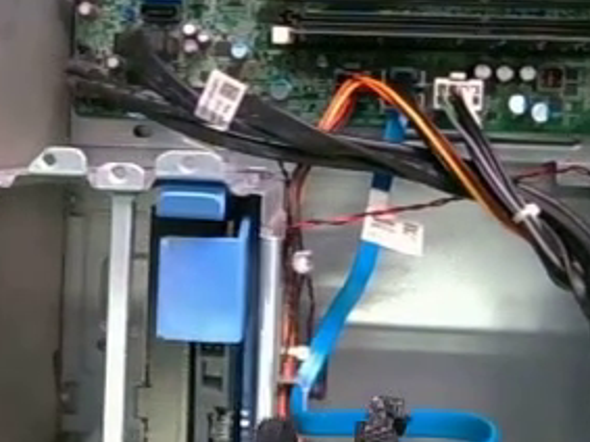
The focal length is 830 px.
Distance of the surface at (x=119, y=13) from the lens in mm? 342 millimeters
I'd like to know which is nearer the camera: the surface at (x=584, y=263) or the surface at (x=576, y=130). The surface at (x=584, y=263)
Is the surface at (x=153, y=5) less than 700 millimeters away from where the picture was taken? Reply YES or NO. YES
